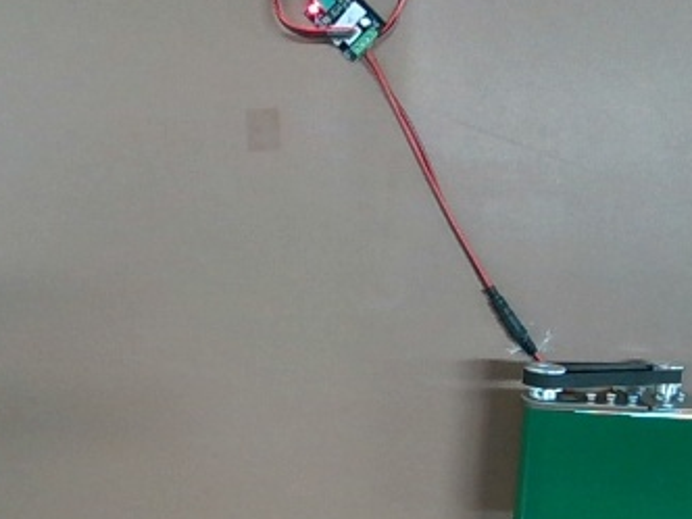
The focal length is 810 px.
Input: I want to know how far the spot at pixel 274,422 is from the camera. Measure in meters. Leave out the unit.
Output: 0.597
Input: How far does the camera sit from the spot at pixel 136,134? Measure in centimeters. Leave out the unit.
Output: 56.6
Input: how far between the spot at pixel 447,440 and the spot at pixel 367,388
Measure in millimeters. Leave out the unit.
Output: 73
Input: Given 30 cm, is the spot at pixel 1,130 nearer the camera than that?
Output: no
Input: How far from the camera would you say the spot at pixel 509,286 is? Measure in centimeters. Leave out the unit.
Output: 60.6
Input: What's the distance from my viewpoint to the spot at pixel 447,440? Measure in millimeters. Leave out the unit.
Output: 613
